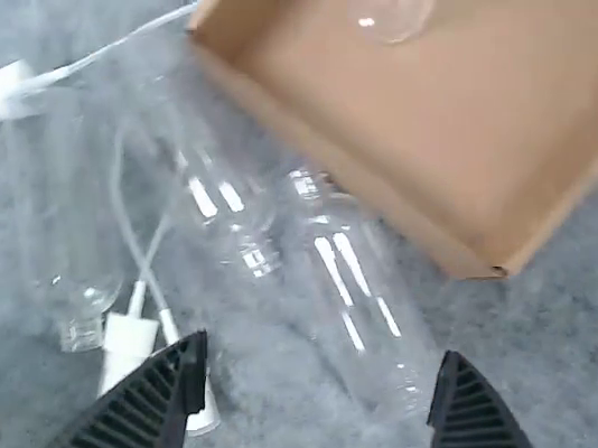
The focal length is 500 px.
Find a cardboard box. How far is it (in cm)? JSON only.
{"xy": [466, 129], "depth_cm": 23.8}
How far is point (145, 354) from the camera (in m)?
0.225
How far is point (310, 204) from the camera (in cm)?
24.1
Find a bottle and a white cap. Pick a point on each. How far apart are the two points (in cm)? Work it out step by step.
Bottle: at (57, 146), depth: about 24.9 cm
White cap: at (130, 336), depth: about 22.3 cm
Difference in the image plane: about 10.0 cm
Depth difference = 24.9 - 22.3 = 2.6 cm
Straight-line distance = sqrt(difference in the image plane^2 + depth difference^2) = sqrt(10.0^2 + 2.6^2) = 10.3 cm
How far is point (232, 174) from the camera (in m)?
0.243
